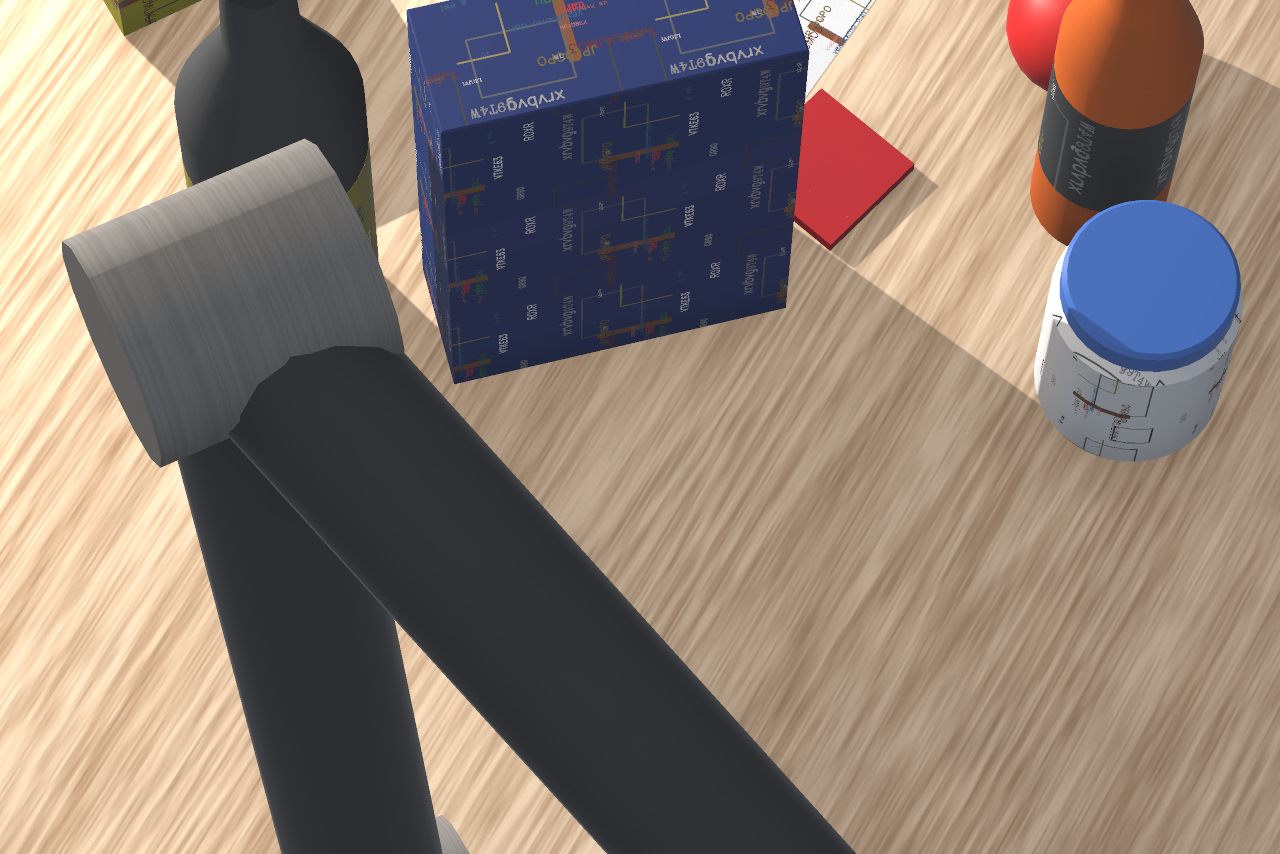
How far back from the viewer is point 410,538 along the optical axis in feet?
4.52

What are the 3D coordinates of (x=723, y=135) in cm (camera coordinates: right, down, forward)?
(3.3, -11.7, 190.4)

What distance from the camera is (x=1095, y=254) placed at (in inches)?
77.36

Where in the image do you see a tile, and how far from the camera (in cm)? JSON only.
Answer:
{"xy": [841, 170], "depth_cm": 208.8}

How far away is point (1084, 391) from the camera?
198.7 cm

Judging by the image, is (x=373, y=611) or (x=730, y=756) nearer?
(x=730, y=756)

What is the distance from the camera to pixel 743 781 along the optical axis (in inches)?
54.78

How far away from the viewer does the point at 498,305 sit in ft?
6.53

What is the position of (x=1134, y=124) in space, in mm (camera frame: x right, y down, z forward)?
(205, -125, 1971)

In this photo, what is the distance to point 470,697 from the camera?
1398 millimetres

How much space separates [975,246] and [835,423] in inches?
4.18

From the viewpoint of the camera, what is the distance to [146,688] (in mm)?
1988

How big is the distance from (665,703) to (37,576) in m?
0.67

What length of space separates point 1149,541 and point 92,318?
733 millimetres

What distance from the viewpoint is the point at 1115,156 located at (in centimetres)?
199.7

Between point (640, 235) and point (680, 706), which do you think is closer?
point (680, 706)

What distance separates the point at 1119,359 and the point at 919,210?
0.549ft
